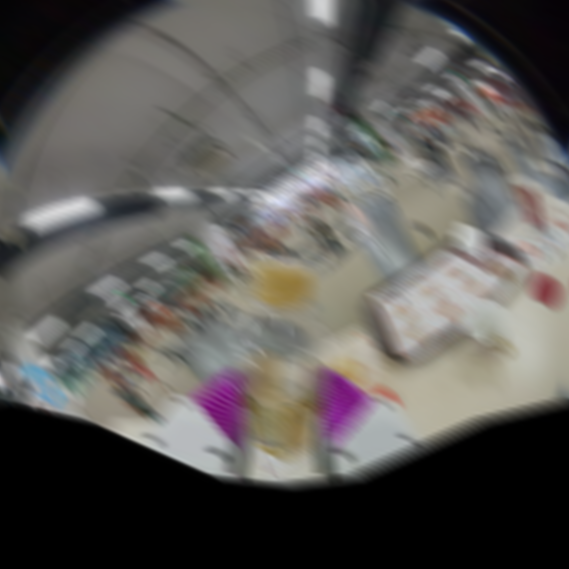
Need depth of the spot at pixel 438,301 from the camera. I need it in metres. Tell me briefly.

0.410 m from the camera.

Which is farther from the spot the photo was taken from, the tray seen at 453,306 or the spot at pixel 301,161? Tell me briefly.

the spot at pixel 301,161

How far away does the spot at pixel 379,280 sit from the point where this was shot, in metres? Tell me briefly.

0.745 m from the camera.

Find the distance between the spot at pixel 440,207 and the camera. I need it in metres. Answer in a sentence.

I'd say 0.653 m.

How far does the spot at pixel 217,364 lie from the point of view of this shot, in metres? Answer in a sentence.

It's 3.287 m away.

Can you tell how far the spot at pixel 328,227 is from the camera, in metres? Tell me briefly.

Approximately 2.722 m.

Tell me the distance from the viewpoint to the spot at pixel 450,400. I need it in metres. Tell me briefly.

0.222 m, roughly.

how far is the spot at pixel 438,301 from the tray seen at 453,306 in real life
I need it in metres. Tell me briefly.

0.049 m

